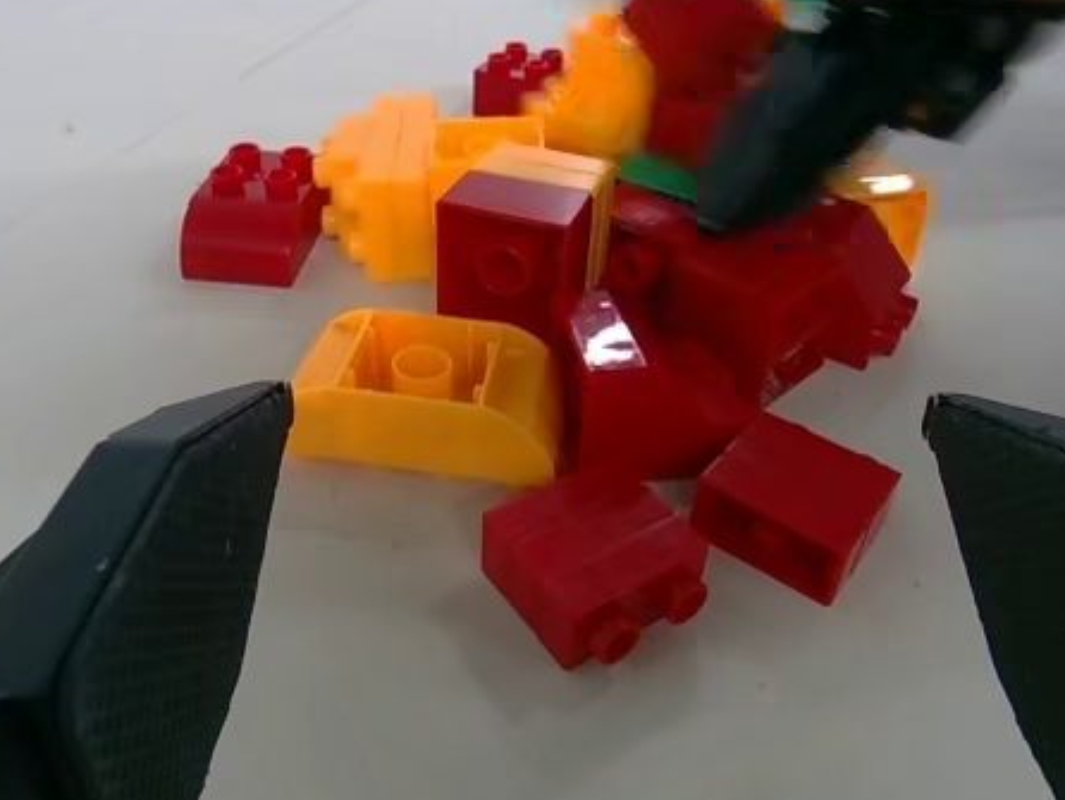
Q: Not the length, the width: how wide is the block seen at [791, 502]?
(A) 1.2 in
(B) 3.1 in
(C) 2.0 in
A: A
